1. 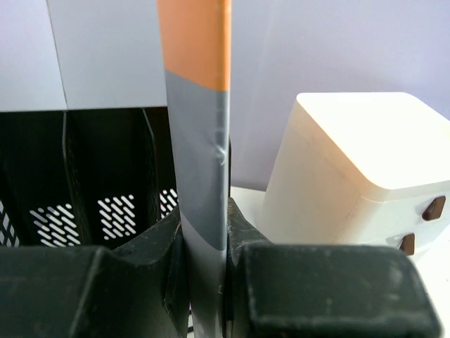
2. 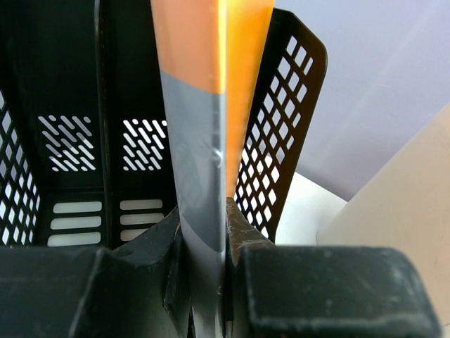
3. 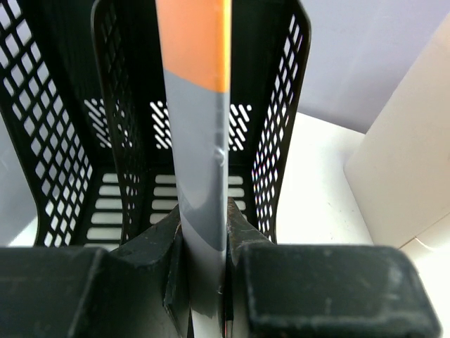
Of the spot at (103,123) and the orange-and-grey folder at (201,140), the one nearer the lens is the orange-and-grey folder at (201,140).
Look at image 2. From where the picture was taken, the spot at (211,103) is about 64mm away.
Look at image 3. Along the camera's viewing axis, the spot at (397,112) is 354mm out.
